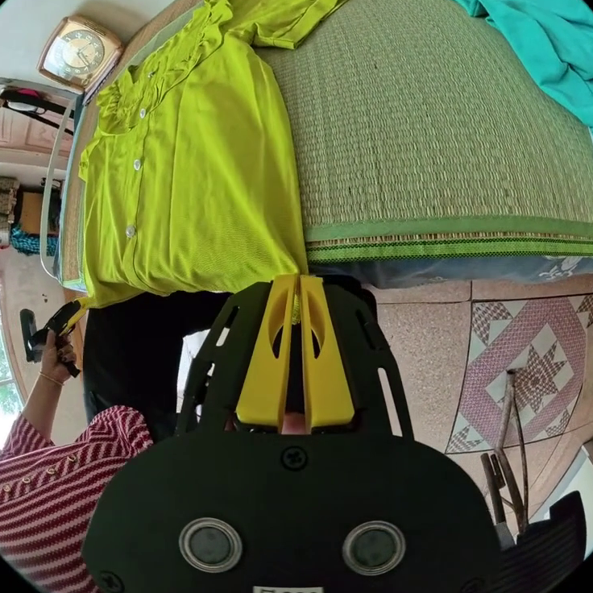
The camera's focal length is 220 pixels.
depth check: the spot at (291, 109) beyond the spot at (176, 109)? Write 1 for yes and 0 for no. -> 0
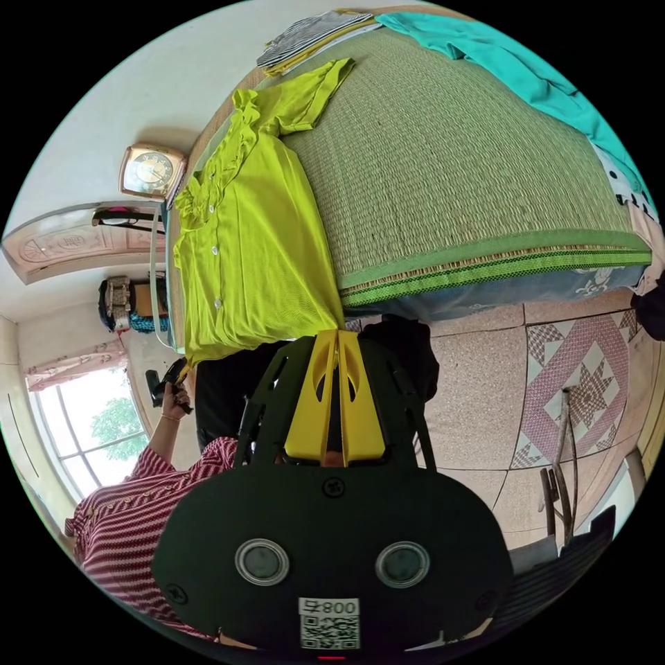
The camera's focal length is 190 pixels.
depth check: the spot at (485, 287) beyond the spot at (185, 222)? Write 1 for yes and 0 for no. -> 0
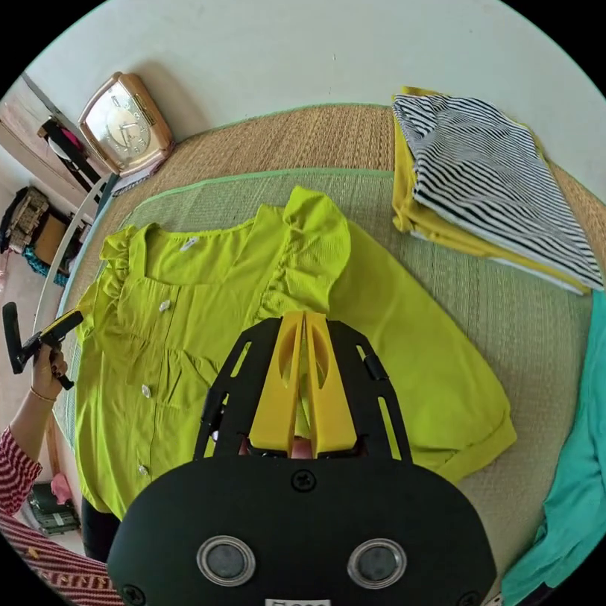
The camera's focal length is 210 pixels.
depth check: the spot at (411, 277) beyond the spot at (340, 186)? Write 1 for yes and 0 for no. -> 0
